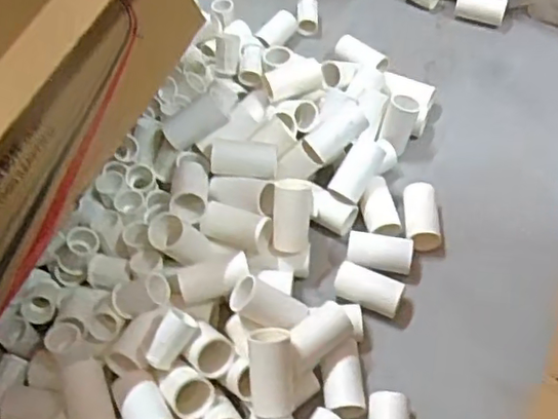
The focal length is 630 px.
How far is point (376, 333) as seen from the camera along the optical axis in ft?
1.628

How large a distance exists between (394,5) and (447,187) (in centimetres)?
27.7

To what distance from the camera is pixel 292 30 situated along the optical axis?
0.708 metres

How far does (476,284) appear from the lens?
1.722 ft

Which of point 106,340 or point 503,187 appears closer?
point 106,340

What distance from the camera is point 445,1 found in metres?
0.736

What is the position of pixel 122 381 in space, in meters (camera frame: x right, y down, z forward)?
(-0.110, 0.122, 0.446)

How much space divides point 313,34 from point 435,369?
1.322 feet

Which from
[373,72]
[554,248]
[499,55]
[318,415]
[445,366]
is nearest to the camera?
[318,415]

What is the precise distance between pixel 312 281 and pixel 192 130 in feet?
0.529

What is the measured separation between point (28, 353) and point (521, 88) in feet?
1.749

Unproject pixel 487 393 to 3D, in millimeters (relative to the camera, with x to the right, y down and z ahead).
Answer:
(160, 141, 474)

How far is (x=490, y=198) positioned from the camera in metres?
0.571

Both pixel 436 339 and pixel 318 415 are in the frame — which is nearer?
pixel 318 415

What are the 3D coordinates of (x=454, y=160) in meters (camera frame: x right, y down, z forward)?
(0.168, -0.046, 0.595)

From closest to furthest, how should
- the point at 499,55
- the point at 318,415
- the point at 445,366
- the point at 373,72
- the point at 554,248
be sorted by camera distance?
the point at 318,415, the point at 445,366, the point at 554,248, the point at 373,72, the point at 499,55

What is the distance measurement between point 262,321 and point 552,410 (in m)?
0.203

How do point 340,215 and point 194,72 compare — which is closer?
point 340,215

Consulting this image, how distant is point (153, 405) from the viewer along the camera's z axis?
40.6cm

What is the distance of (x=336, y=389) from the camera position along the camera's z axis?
44.5 cm

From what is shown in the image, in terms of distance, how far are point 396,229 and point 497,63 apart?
0.898 feet

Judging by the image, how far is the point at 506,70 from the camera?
0.675 meters

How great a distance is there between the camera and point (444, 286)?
0.524 metres
